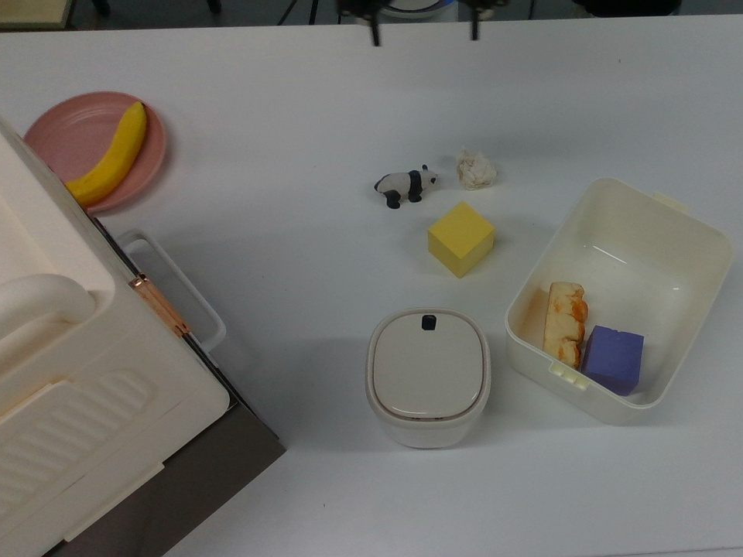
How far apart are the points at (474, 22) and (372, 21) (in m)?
0.092
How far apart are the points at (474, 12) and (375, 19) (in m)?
0.089
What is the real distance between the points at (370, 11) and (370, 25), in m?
0.025
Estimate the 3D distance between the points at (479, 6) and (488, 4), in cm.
1.1
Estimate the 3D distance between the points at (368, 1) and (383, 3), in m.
0.026
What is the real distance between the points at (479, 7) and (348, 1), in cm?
11.4
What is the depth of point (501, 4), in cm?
60.8
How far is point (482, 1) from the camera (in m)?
0.611
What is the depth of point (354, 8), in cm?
61.1
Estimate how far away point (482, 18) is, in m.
0.634
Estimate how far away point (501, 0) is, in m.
0.606
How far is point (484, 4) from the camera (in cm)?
61.1
